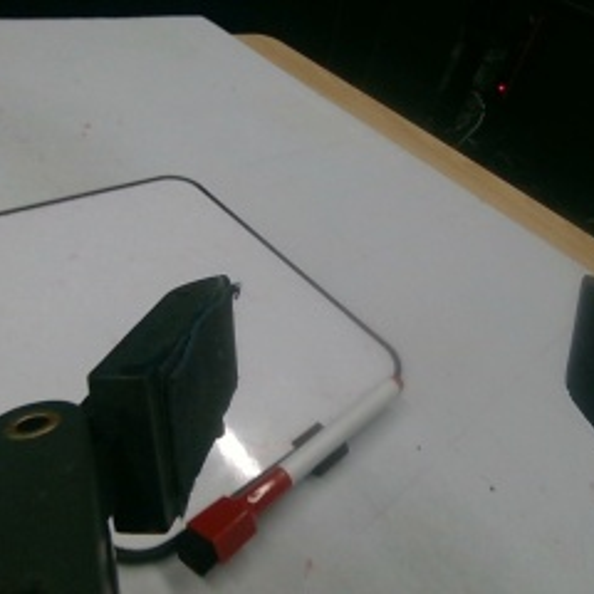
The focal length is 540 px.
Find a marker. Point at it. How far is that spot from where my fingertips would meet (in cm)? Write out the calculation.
Where the fingertips would meet: at (403, 328), depth ≈ 11.2 cm
Marker: at (221, 528), depth ≈ 18.1 cm
Ahead = object depth - fingertip depth = 18.1 - 11.2 = 6.9 cm
Right of the fingertips ≈ -5.6 cm
Down from the fingertips ≈ 7.2 cm
Straight-line distance = √(ahead² + right² + down²) = √(6.9² + (-5.6)² + 7.2²) = 11.4 cm
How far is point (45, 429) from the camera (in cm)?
6.5
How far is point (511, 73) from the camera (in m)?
1.787
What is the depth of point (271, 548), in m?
0.196
